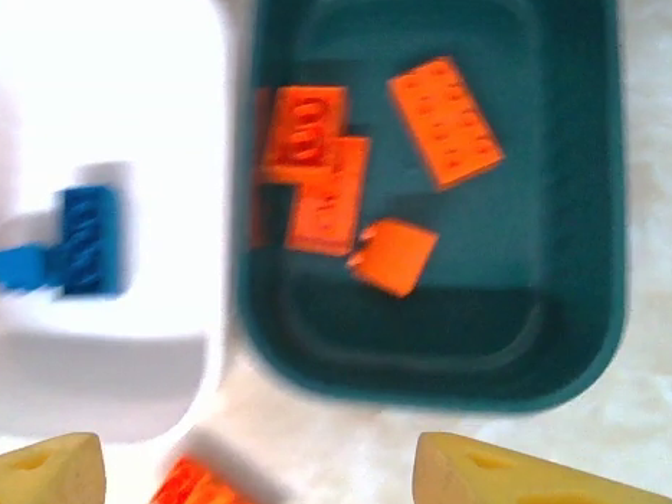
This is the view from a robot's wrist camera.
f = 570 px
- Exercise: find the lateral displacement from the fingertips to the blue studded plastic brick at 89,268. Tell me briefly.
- 9.3 cm left, more or less.
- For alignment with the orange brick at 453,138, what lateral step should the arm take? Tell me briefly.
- From here, 10.4 cm right.
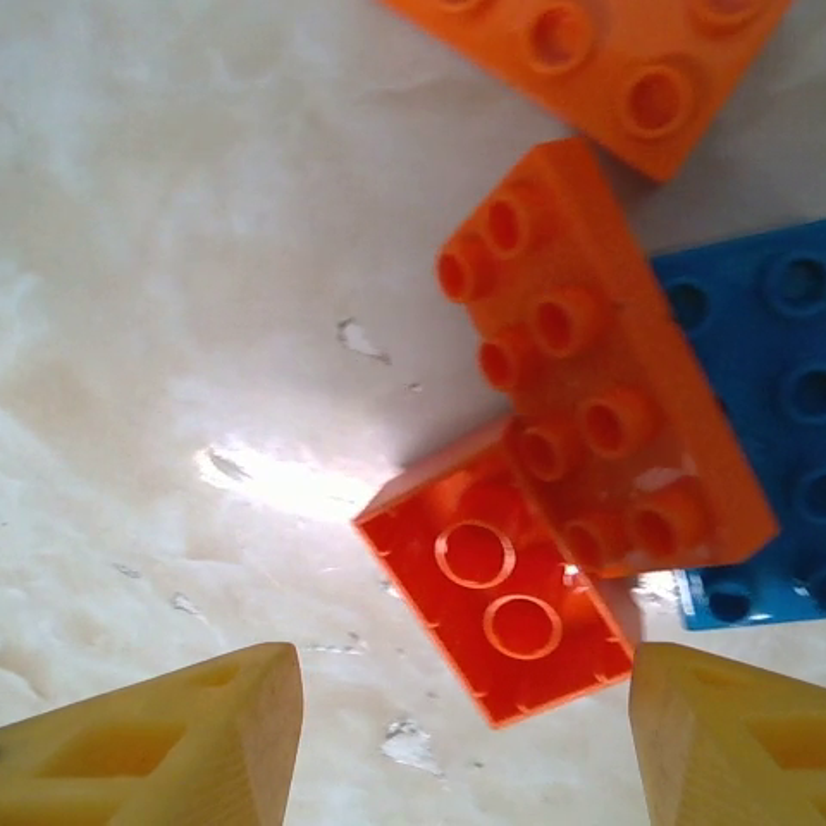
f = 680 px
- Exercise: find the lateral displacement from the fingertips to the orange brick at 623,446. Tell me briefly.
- 2.2 cm right, more or less.
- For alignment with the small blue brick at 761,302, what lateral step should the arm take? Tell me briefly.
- From here, 4.3 cm right.
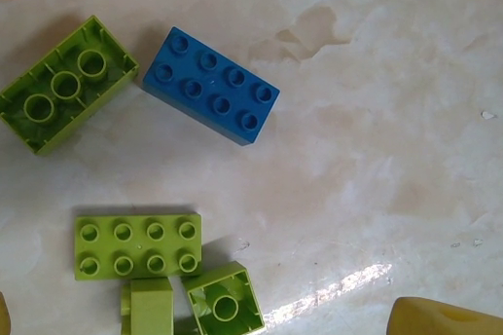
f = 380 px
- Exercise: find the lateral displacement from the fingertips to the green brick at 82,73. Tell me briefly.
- 5.5 cm left, more or less.
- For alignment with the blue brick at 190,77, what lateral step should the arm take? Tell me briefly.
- From here, 0.5 cm left.
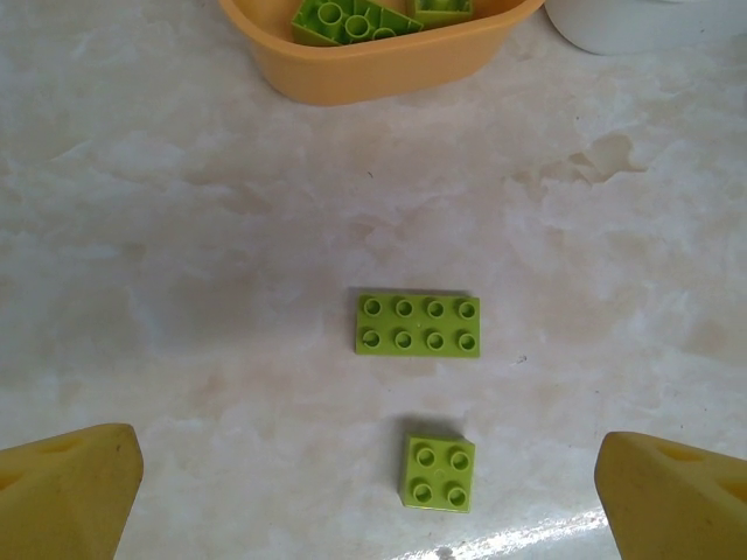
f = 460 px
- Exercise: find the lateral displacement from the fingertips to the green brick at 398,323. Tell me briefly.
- 1.5 cm right, more or less.
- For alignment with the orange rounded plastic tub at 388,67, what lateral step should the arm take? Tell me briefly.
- From here, 0.8 cm right.
